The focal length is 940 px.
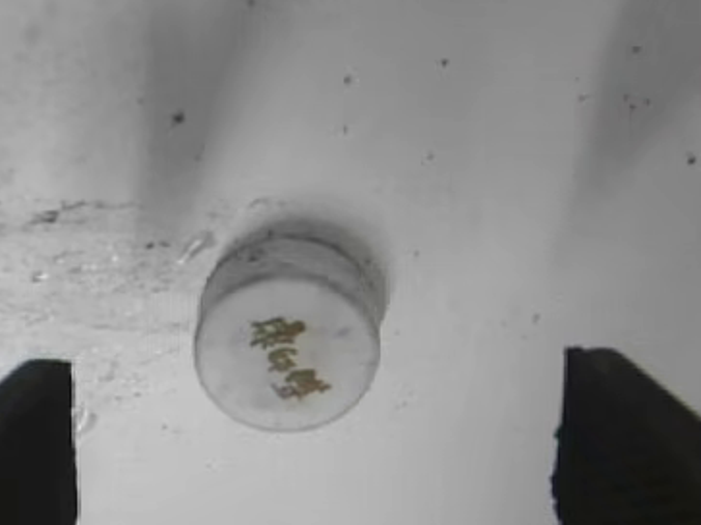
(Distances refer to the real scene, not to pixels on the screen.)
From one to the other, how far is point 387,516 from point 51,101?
0.093 metres

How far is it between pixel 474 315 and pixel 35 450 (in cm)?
7.6

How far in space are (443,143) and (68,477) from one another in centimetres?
7.0

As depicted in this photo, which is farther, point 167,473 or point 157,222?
point 167,473

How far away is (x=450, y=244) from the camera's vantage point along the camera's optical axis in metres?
0.148

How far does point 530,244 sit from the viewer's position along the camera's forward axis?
0.149 m

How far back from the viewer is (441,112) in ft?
0.454

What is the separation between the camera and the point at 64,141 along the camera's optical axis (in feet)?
0.457

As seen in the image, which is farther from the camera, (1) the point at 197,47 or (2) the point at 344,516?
(2) the point at 344,516

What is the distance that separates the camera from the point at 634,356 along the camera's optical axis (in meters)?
0.159

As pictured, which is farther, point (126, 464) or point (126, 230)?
point (126, 464)

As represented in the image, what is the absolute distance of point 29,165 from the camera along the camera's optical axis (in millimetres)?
141

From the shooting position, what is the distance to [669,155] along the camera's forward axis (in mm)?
142

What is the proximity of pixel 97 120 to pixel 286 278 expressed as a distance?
0.119ft

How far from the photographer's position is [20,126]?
0.138 m

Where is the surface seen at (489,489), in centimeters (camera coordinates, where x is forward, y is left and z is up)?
(17.1, -2.5, -4.0)

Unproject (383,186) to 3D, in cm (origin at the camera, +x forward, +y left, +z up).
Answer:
(14.4, -0.5, 1.2)

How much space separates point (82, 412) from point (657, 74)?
107 mm

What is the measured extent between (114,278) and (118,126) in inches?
1.01

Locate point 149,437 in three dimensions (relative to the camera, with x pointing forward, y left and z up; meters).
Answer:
(0.165, 0.035, -0.030)

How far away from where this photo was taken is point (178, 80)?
13.5 cm
